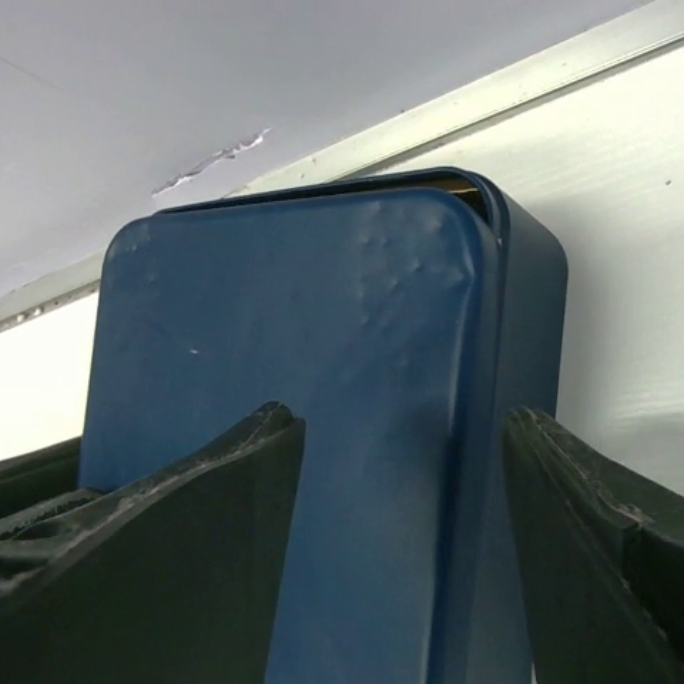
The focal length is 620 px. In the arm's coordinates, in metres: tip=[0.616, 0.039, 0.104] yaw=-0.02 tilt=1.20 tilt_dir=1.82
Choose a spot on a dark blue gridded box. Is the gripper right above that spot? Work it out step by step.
Dark blue gridded box: at (355, 299)
Going straight down, the gripper lands at: (446, 426)
Gap right in the picture ≈ -0.031 m
Gap up in the picture ≈ 0.040 m
Picture right, in the arm's axes = (cos(yaw), sin(yaw)) = (cos(-0.02), sin(-0.02)) = (1.000, -0.020)
Picture up, in the arm's axes = (-sin(yaw), cos(yaw)) = (0.020, 1.000)
Move = gap right × picture right + gap up × picture up = -0.031 × (1.000, -0.020) + 0.040 × (0.020, 1.000) = (-0.030, 0.041) m
Goal = tip + move = (0.616, 0.039) + (-0.030, 0.041) = (0.586, 0.080) m
Length of the move = √((-0.030)² + 0.041²) = 0.051 m
Lined up (within 0.02 m)? 0.051 ≥ 0.02, so no
